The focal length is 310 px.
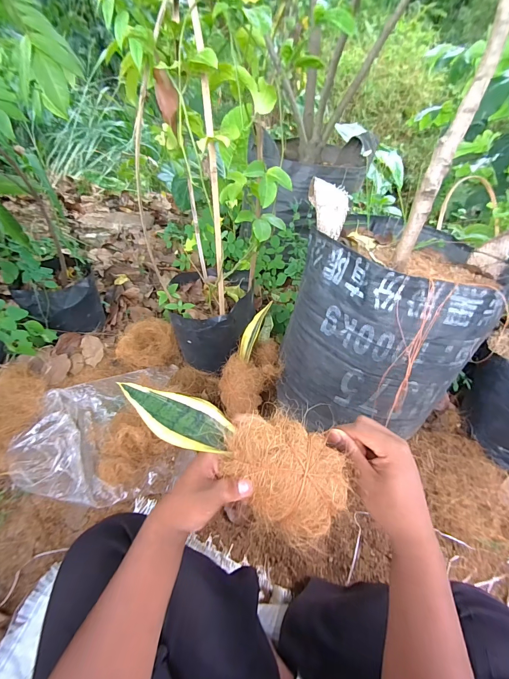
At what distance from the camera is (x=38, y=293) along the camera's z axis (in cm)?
79.2

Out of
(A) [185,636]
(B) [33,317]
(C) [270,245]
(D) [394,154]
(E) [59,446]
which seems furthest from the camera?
(D) [394,154]

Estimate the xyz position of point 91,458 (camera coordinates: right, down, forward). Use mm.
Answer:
(-351, 255, 660)

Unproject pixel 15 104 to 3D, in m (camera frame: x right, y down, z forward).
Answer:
(-0.484, -0.476, 0.618)

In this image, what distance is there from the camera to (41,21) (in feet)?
1.386

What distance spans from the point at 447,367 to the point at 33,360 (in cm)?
93.8

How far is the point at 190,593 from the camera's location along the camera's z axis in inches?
15.57

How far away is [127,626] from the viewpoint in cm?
29.4

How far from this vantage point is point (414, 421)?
654 millimetres

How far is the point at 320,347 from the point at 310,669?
465 millimetres

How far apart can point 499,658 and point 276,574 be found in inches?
12.82

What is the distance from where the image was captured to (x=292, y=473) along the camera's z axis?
0.902ft

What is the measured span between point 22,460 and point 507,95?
2.226 metres

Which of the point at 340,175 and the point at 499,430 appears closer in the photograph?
the point at 499,430

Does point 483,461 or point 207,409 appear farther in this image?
point 483,461

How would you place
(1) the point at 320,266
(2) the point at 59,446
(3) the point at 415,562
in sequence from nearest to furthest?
(3) the point at 415,562 → (1) the point at 320,266 → (2) the point at 59,446

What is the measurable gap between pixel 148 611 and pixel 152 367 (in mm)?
585

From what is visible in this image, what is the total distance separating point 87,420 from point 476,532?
32.71 inches

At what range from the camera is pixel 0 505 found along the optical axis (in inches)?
23.14

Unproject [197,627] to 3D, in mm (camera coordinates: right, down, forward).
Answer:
(-71, 352, 382)

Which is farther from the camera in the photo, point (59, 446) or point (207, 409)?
point (59, 446)

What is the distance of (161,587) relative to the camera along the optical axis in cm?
31.4

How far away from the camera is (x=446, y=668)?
0.941ft
